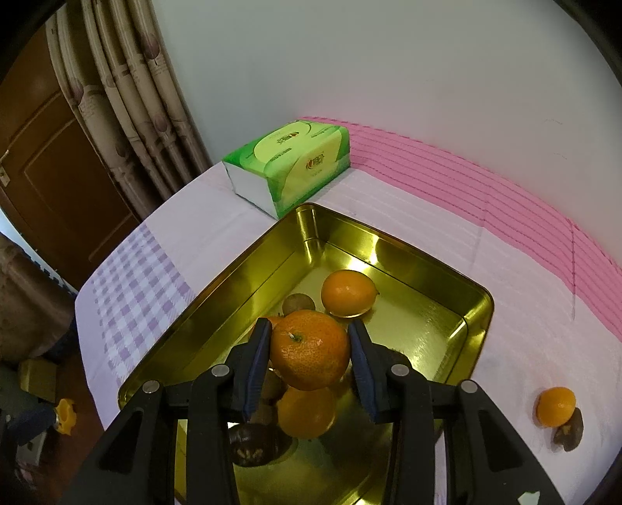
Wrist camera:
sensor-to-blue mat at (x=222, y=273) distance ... Not in frame
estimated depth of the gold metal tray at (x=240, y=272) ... 7.1 inches
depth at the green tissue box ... 9.1 inches
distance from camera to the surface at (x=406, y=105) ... 11.8 inches
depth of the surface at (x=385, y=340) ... 6.6 inches
